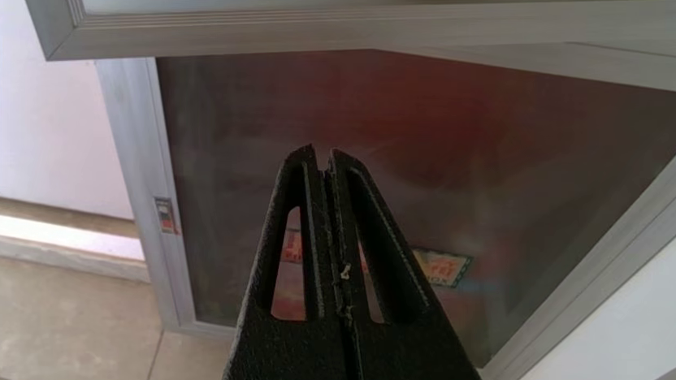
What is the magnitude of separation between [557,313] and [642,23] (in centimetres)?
50.4

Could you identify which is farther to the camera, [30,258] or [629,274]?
[30,258]

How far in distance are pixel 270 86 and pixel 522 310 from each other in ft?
1.717

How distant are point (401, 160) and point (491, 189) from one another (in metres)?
0.111

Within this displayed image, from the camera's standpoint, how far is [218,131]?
596 millimetres

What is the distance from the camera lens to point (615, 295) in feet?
2.433

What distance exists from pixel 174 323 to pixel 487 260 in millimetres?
600

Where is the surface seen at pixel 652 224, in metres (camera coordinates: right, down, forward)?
(0.348, 0.038, 0.625)

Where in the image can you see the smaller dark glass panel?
(446, 130)

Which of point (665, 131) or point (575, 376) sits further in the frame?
point (575, 376)

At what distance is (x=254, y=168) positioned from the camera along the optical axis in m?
0.637

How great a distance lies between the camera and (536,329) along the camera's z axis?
84.1cm

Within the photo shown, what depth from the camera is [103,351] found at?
44.26 inches

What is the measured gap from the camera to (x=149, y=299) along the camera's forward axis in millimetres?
1227

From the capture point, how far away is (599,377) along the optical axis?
2.496ft

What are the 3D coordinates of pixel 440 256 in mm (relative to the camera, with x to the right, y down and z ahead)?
(136, 89, 733)

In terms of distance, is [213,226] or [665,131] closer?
[665,131]

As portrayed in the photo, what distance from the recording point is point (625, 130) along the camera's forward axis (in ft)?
1.779
